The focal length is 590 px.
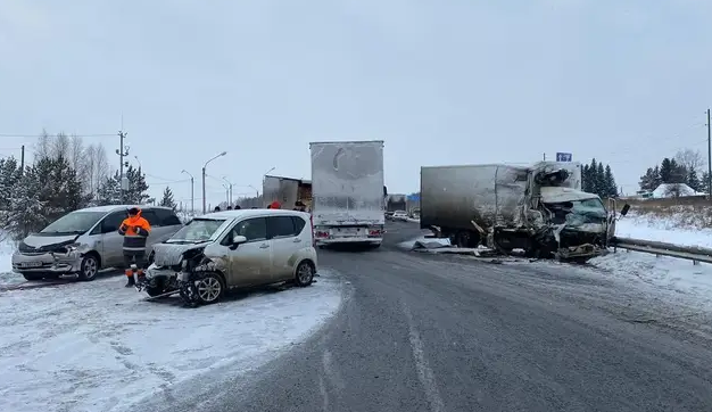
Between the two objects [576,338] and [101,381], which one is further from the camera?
[576,338]

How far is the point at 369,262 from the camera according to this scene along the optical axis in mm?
18393

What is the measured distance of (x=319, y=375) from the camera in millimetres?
6283

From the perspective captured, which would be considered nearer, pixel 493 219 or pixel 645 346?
pixel 645 346

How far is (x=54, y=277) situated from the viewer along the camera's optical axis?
14893 mm

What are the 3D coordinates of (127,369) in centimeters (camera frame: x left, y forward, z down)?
(252, 656, 181)

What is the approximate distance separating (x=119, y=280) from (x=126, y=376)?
872 centimetres

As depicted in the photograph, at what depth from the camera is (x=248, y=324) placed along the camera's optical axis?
350 inches

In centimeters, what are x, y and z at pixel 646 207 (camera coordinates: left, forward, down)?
(-2288, 4596, 14)

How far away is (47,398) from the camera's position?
5551 millimetres

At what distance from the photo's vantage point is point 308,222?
13.3m

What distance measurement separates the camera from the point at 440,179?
24.3 metres

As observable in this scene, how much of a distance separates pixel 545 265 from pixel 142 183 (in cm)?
4891

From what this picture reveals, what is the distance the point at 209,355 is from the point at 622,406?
4.55 m

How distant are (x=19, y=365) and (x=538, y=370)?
572cm

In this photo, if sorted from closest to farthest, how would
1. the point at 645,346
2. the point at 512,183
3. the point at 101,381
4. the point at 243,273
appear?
the point at 101,381 < the point at 645,346 < the point at 243,273 < the point at 512,183

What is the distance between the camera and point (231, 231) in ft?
37.2

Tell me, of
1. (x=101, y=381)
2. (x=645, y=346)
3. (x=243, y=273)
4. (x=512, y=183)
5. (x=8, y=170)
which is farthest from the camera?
(x=8, y=170)

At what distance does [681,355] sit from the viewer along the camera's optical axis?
22.4ft

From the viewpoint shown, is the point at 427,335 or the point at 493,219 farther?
the point at 493,219

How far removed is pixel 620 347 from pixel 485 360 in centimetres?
188

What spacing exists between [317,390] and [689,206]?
4440cm

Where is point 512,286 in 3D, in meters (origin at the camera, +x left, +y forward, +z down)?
(-3.44, 12.91, 1.76)
